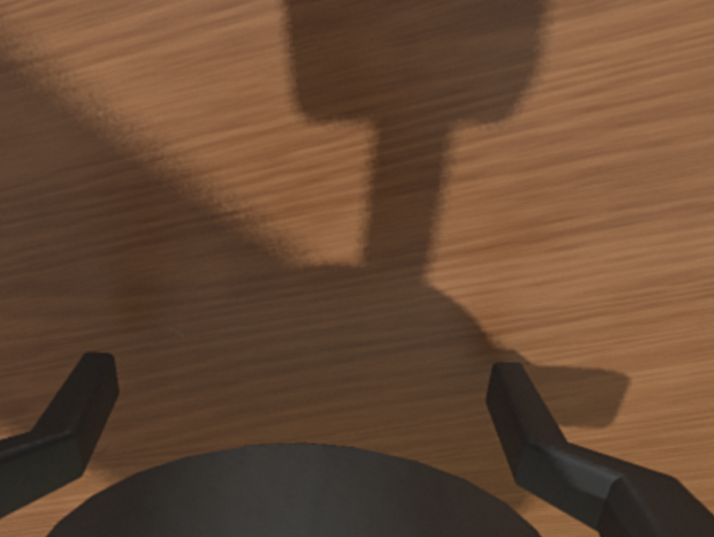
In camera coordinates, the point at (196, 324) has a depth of 0.13 metres.
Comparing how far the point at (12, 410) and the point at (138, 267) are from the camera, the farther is the point at (12, 410).
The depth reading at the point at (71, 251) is 0.12 metres.
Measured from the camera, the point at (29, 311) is 0.13 metres away.
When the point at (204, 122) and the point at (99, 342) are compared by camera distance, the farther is the point at (99, 342).
